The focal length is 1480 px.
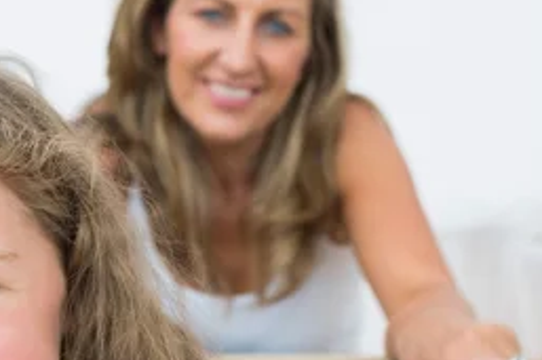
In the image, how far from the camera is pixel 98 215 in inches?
37.6

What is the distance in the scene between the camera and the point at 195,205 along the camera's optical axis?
5.12 feet

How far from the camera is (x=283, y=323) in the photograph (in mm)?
1694

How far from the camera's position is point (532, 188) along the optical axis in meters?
2.58

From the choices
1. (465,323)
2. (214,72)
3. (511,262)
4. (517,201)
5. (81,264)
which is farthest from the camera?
(517,201)

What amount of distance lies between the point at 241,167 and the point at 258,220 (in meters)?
0.08

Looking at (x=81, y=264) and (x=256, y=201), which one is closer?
(x=81, y=264)

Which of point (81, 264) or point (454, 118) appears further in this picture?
point (454, 118)

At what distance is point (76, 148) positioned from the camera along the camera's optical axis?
0.95 meters

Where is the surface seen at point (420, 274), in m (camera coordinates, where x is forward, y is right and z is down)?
(1.46, 0.15, 0.09)

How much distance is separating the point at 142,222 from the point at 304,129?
12.0 inches

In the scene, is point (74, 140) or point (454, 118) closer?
point (74, 140)

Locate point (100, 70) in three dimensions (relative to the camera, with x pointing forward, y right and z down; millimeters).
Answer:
(2573, -296, -190)

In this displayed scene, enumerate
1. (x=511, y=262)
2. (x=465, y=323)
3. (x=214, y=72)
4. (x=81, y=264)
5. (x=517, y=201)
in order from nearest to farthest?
(x=81, y=264)
(x=465, y=323)
(x=214, y=72)
(x=511, y=262)
(x=517, y=201)

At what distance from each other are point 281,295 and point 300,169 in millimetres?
164

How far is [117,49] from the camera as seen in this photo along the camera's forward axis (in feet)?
5.28

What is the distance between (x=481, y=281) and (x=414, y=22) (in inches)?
30.5

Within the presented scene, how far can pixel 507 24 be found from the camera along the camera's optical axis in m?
2.62

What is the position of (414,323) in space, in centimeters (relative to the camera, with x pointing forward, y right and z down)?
(128, 12, 12)

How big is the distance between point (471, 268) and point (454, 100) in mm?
674

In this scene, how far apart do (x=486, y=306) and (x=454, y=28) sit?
0.80 metres

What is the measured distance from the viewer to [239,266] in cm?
166

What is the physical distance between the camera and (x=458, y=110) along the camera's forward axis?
8.59 feet
